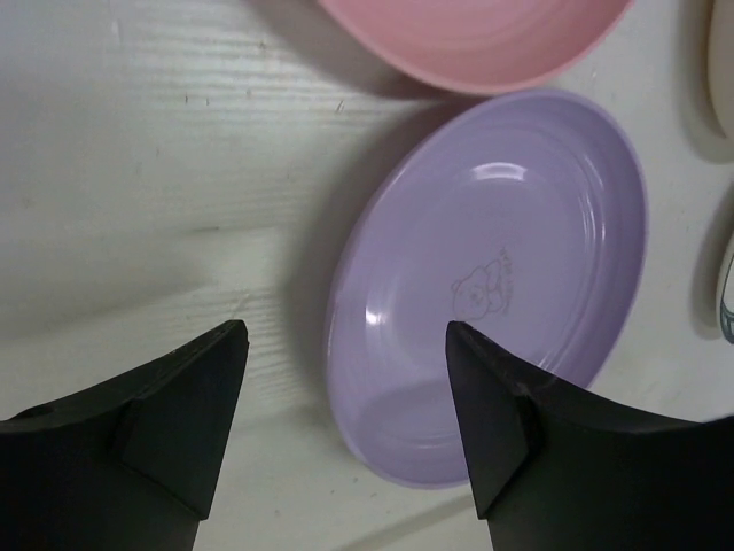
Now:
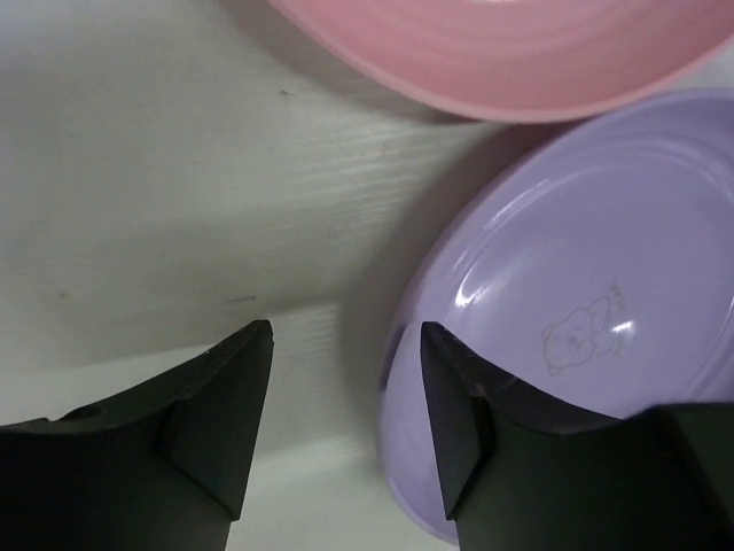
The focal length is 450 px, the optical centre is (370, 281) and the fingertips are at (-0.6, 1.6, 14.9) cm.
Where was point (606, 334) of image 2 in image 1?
[497, 293]
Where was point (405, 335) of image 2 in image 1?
[343, 293]
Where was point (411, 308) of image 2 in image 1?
[348, 262]
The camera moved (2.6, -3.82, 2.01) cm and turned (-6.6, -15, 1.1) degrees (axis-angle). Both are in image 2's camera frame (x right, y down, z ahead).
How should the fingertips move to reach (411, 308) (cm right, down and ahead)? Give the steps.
Match in image 1: (348, 262)
Lens distortion: small
With the camera's turn undone = (348, 262) rotated by (6.6, 15, -1.1) degrees = (467, 208)
Parallax in y = 208 - 308 = -100 px
Pixels from centre = 208 - 281 = -73 px
Depth = (focal length · move down - pixels from centre · move ahead) / parallax = (450 · (-3.82) - (-73) · 2.01) / (-100) = (-1719 - (-146.73)) / (-100) = -1572.27 / (-100) = 15.7 cm
Right of the camera = (x - centre x) · depth / focal length = (411 - 370) · 15.7 / 450 = 1.4 cm
Down from the camera = (y - centre y) · depth / focal length = (308 - 281) · 15.7 / 450 = 0.9 cm
From the fingertips = (right, down, depth) - fingertips = (1.4, 0.9, 15.7) - (-0.6, 1.6, 14.9) = (2.0, -0.7, 0.8) cm
Between the fingers? maybe
